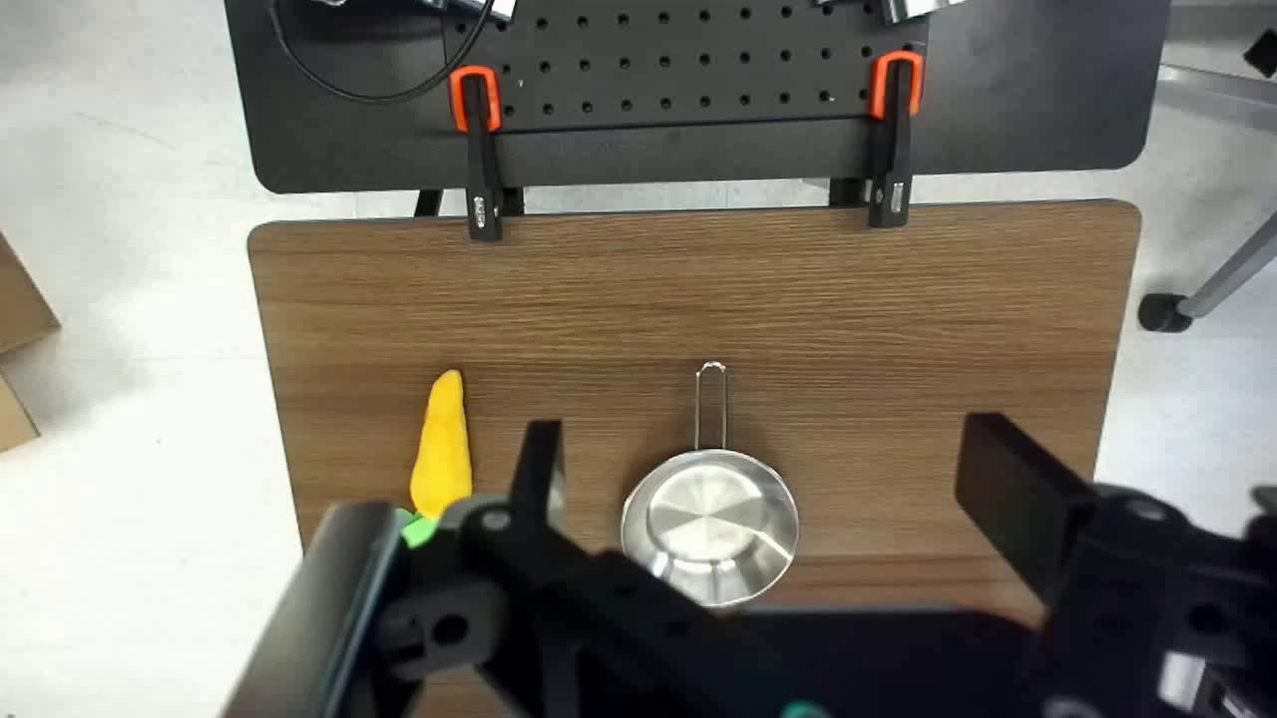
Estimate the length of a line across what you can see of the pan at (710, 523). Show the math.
Physical span ≈ 11.6 cm
Edges: (666, 459), (799, 532)
Apparent span = √((799 - 666)² + (532 - 459)²) = 152 px
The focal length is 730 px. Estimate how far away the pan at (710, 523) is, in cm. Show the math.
Depth = focal length · physical span / apparent span = 730 · 11.6 / 152 = 55.7 cm
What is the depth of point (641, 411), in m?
0.559
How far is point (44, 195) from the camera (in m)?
1.180
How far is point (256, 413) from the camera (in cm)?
129.9
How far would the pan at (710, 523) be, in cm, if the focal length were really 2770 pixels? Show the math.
Depth = focal length · physical span / apparent span = 2770 · 11.6 / 152 = 211.4 cm
